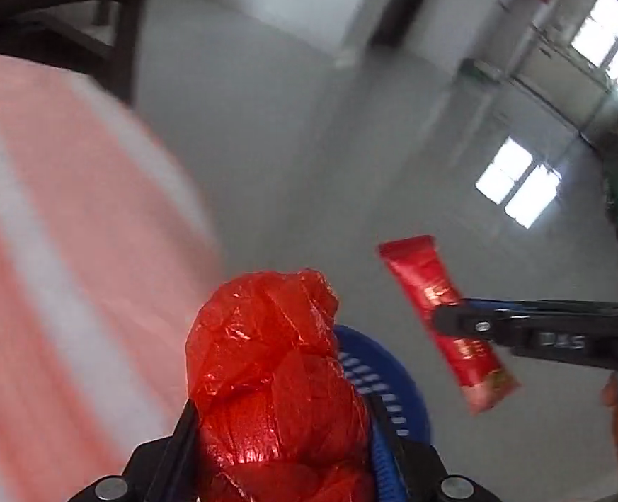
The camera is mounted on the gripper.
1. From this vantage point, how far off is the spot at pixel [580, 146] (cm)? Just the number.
395
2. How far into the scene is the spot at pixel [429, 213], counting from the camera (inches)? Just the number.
56
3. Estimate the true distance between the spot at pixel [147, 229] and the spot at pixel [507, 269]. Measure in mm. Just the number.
1388
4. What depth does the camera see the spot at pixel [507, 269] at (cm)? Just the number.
139
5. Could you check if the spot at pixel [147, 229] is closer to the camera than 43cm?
yes
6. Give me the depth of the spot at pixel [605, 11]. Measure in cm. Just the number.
338
